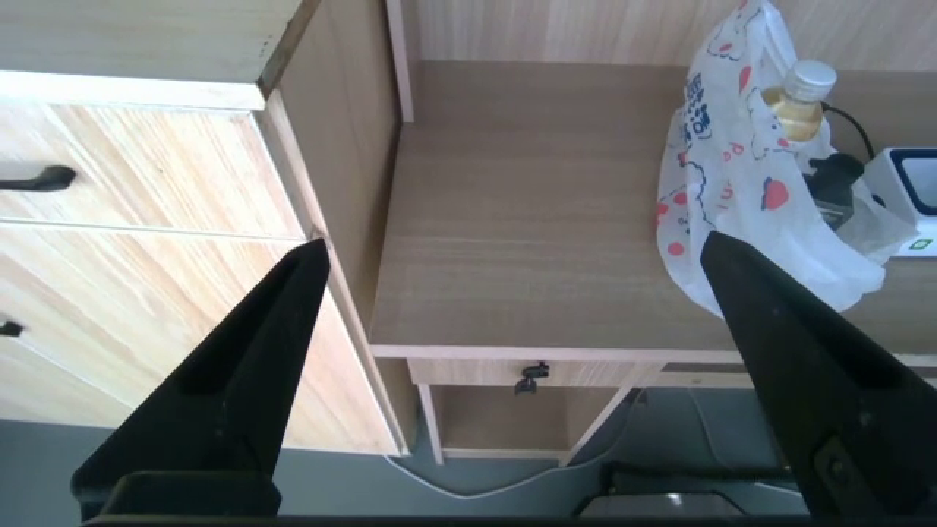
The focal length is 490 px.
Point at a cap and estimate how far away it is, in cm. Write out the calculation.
Pixel: (811, 75)
Endpoints: (788, 70), (829, 91)
Span in the image = √((829 − 788)² + (91 − 70)²) = 46 px
Physical span ≈ 3.9 cm
Depth = focal length × physical span ÷ span in the image = 490 × 3.9 ÷ 46 = 41.5 cm
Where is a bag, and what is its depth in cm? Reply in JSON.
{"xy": [734, 191], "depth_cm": 46.5}
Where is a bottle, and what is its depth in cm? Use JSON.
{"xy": [792, 100], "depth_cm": 45.3}
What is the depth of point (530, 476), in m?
1.09
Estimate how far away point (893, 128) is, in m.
0.67
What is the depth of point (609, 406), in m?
0.73
